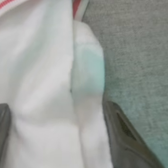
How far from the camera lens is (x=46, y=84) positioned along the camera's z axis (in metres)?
0.097

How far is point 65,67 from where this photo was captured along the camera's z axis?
99 millimetres

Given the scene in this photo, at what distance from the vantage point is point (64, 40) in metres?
0.106

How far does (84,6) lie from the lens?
13.2 centimetres

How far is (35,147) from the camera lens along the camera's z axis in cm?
8.5

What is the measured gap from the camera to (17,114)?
0.096 m

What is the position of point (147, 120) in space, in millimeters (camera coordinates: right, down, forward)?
(25, 15, 95)

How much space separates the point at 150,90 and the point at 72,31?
4.3 cm

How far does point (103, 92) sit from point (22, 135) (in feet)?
0.128

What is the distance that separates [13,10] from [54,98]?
52 mm

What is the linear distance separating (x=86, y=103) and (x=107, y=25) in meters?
0.050

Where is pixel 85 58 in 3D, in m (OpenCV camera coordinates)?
(0.001, -0.011, 0.104)

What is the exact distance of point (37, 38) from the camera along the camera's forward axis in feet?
0.353

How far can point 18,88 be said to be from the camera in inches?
4.02

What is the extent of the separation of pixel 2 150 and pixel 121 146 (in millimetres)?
44

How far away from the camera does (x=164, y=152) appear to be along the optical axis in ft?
0.289

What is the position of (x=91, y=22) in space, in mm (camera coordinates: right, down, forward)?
(4, -34, 130)

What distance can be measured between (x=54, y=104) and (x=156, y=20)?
0.241 feet
